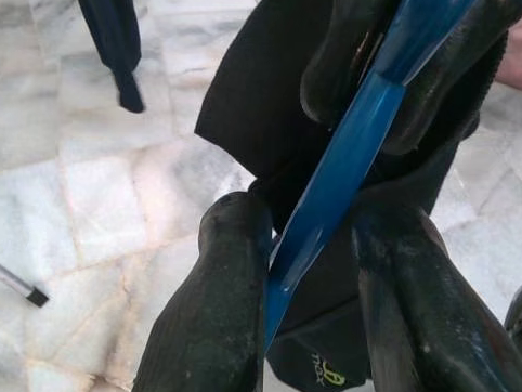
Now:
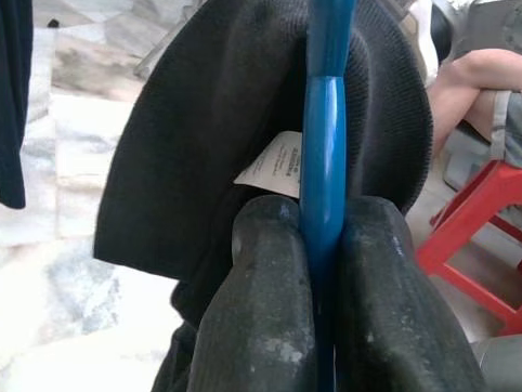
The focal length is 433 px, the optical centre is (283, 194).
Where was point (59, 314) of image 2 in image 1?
[190, 209]
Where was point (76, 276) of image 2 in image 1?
[199, 172]
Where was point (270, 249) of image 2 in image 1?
on the gripper
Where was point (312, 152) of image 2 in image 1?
moved
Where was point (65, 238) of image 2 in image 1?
[184, 137]
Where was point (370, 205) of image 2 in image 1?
on the gripper
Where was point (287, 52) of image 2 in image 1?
moved
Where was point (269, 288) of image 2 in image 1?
on the gripper
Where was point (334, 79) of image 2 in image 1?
moved
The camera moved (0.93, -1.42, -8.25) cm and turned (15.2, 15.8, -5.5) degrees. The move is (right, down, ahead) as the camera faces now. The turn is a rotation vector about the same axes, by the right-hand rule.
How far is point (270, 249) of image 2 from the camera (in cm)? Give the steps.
Match in image 1: it moves with the camera, so can't triangulate
Estimated depth: about 7.3 cm
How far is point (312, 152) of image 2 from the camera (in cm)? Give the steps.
Match in image 1: it moved, so can't triangulate
Estimated depth: about 8.4 cm
